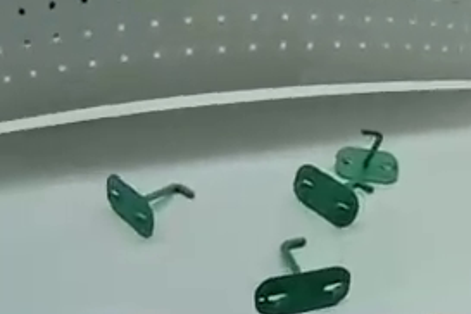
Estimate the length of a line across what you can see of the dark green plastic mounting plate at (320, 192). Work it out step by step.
Physical size ≈ 4.2 cm
Edges: (297, 174), (355, 215)
Size in pixels = √((355 - 297)² + (215 - 174)²) = 71 px
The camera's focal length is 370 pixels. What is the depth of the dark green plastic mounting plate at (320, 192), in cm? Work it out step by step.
Depth = focal length · physical size / size in pixels = 370 · 4.2 / 71 = 21.9 cm
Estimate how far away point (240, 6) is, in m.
0.262
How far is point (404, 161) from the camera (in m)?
0.263
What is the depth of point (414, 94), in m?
0.356
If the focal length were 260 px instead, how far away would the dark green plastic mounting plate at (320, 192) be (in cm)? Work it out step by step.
Depth = focal length · physical size / size in pixels = 260 · 4.2 / 71 = 15.4 cm
